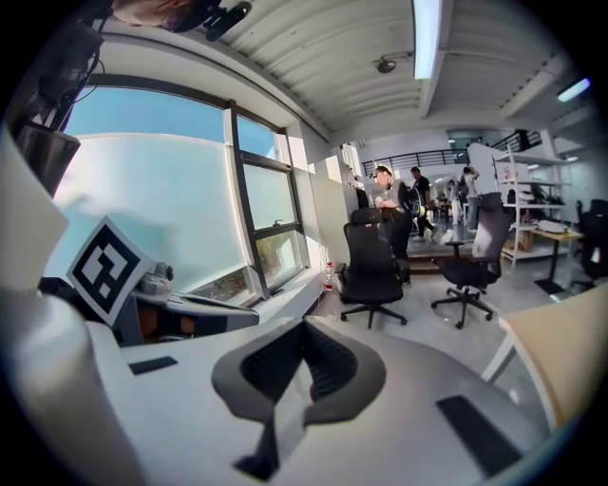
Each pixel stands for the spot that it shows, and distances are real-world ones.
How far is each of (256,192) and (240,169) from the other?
306 millimetres

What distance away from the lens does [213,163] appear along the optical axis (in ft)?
3.46

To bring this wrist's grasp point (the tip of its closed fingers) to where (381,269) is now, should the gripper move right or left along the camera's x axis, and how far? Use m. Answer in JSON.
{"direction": "right", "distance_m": 0.780}

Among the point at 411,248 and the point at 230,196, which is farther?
the point at 411,248

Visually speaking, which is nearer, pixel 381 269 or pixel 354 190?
pixel 381 269

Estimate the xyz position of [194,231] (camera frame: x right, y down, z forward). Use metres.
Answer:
(-0.858, -0.110, 0.952)

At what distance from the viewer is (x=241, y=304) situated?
1257 mm

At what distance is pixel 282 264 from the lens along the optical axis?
1.88 meters

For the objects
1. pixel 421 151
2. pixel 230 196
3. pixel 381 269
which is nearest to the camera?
pixel 230 196

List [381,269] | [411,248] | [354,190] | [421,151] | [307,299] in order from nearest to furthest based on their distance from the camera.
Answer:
[381,269]
[307,299]
[354,190]
[411,248]
[421,151]

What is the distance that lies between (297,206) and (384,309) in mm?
1658

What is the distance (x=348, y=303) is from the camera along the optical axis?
1.69 meters

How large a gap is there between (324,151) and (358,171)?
400.9 cm

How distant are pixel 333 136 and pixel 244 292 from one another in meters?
3.15

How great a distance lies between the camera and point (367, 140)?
5387 millimetres

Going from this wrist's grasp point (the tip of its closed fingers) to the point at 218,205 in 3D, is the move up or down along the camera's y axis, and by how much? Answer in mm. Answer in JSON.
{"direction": "up", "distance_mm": 403}

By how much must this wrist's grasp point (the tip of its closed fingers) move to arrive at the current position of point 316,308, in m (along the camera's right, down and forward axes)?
(0.156, 0.744, 1.597)

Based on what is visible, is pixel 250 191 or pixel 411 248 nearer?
pixel 250 191

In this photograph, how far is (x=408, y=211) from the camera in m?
1.45

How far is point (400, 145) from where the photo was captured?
185.70 inches

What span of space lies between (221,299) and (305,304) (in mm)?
870

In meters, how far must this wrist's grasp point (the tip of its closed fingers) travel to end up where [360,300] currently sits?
1.15

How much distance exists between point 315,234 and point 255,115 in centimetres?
175.2

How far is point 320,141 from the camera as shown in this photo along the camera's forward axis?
7.300 ft

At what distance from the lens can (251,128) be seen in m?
1.39

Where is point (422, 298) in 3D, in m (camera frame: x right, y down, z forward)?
(1.416, 0.643, 1.389)

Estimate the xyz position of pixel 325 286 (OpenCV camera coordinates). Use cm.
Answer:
(26.7, 53.4, 181.8)
